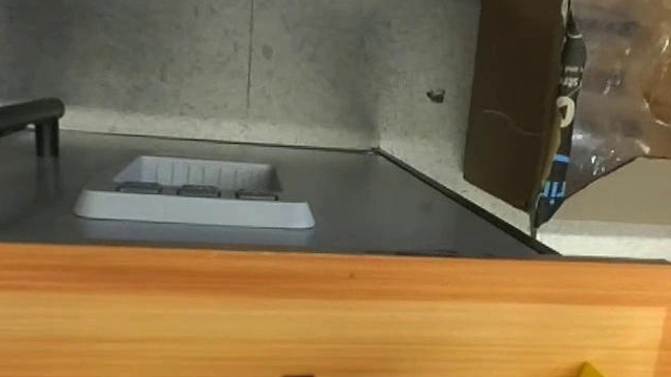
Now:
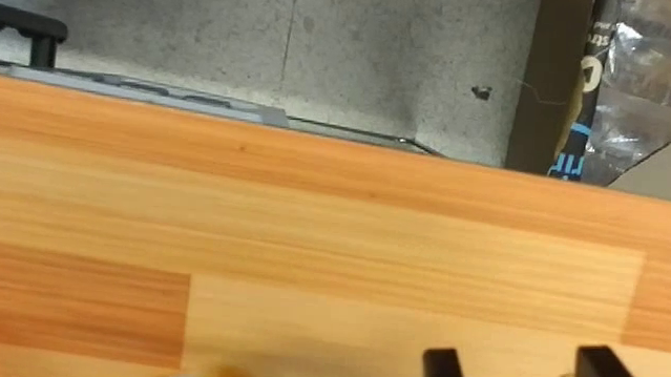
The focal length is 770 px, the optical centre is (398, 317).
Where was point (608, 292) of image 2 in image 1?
[642, 341]
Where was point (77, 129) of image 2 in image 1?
[218, 280]
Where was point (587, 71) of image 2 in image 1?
[562, 109]
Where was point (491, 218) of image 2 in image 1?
[548, 300]
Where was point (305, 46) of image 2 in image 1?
[264, 73]
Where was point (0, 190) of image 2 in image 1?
[159, 337]
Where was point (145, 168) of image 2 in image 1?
[274, 302]
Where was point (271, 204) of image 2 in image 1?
[376, 314]
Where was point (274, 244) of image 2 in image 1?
[381, 344]
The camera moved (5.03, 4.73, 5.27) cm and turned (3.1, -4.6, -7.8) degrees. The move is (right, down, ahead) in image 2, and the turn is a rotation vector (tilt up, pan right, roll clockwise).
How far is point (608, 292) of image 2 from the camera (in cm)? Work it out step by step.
In image 1: (642, 341)
Lens distortion: small
With the camera's turn undone = (642, 341) rotated by (-3.1, 4.6, 7.8) degrees = (704, 422)
Parallax in y = 422 − 292 = 130 px
Pixels from centre = 422 − 317 = 105 px
Depth = (focal length × move down − pixels from centre × move ahead) ÷ parallax = (770 × 4.73 − 105 × 5.27) ÷ 130 = (3642.1 − 553.35) ÷ 130 = 3088.75 ÷ 130 = 23.8 cm
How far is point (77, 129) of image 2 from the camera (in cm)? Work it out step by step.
In image 1: (218, 280)
Lens distortion: small
With the camera's turn undone = (218, 280) rotated by (-3.1, 4.6, 7.8) degrees = (286, 302)
Parallax in x = 286 − 77 = 209 px
Pixels from centre = 286 − 398 = -112 px
Depth = (focal length × move right − pixels from centre × move ahead) ÷ parallax = (770 × 5.03 − (-112) × 5.27) ÷ 209 = (3873.1 − (-590.24)) ÷ 209 = 4463.34 ÷ 209 = 21.4 cm
